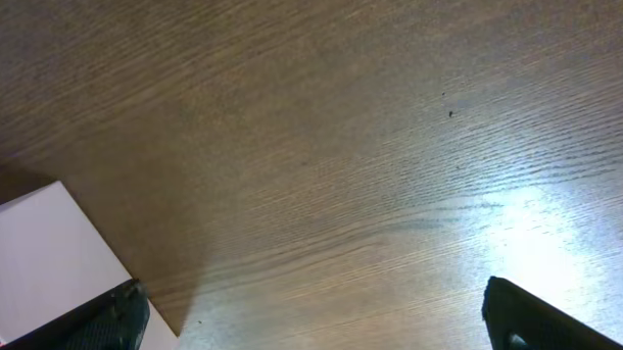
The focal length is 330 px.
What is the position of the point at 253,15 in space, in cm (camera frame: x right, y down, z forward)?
(-3.8, -10.5, 21.7)

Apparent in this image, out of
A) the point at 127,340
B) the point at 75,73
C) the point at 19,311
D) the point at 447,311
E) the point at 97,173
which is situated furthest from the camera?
the point at 447,311

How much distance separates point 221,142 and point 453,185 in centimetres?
17.9

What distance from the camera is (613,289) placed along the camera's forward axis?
27.9 cm

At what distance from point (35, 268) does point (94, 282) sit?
46 mm

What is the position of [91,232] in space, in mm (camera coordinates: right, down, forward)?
(-187, 49, 277)

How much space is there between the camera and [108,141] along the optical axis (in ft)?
0.837

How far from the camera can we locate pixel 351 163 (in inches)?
9.86

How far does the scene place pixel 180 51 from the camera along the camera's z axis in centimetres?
22.7

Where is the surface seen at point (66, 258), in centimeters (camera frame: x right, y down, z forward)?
(-18.6, 6.4, 24.7)

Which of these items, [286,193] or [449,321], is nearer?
[286,193]

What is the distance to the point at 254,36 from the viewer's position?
222 millimetres

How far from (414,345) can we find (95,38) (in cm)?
36.9

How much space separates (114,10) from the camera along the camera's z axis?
21.9 centimetres

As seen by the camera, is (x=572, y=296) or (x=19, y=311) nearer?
(x=19, y=311)

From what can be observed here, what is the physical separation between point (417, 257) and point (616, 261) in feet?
0.521

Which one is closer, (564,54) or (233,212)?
(564,54)

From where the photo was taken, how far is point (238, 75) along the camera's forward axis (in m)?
0.231

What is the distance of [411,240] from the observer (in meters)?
0.272

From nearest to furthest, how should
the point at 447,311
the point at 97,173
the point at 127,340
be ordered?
the point at 127,340, the point at 97,173, the point at 447,311

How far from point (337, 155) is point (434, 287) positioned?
0.148 metres

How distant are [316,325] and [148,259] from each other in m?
0.166

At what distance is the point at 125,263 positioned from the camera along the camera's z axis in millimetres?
298
